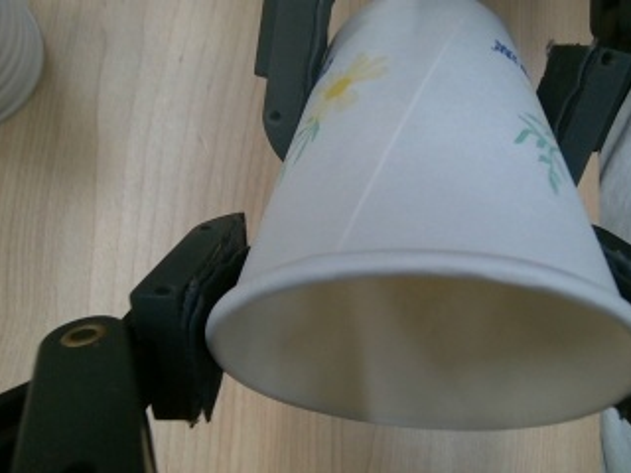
does the cup at (426, 198) sit further than 70 millimetres away from the lens
(yes/no) Answer: No
In this picture, how far from the camera is the surface at (269, 40), in mm? Leave out the unit. Answer: 99
How far off is the surface at (28, 401) from the surface at (243, 20), in mm? Leave out the unit. Answer: 193
quick check: the surface at (271, 150) or the surface at (28, 401) closer to cam? Answer: surface at (28, 401)
